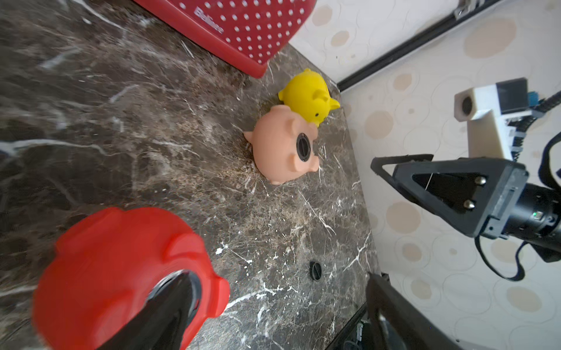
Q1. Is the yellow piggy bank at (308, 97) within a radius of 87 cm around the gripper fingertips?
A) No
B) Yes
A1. B) Yes

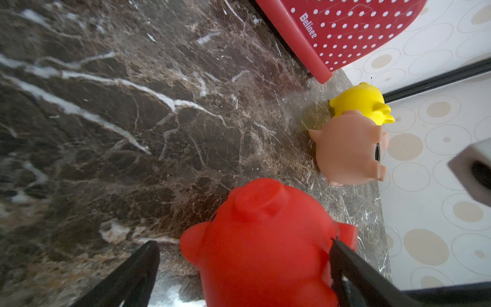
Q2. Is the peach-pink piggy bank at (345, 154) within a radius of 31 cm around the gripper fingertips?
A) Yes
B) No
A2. A) Yes

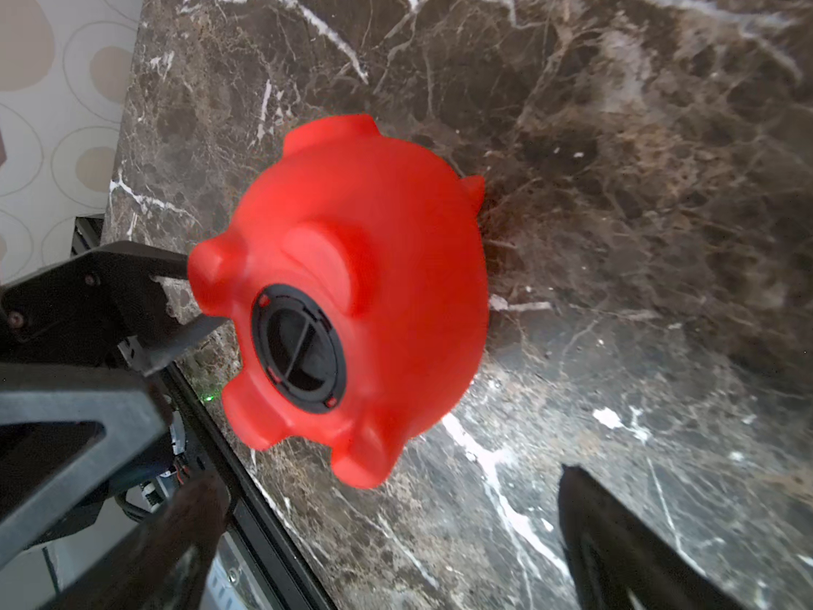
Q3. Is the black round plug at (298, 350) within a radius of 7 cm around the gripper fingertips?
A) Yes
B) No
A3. A) Yes

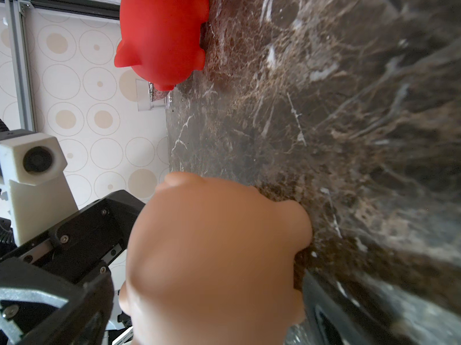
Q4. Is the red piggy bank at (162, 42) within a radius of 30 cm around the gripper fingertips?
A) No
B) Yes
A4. B) Yes

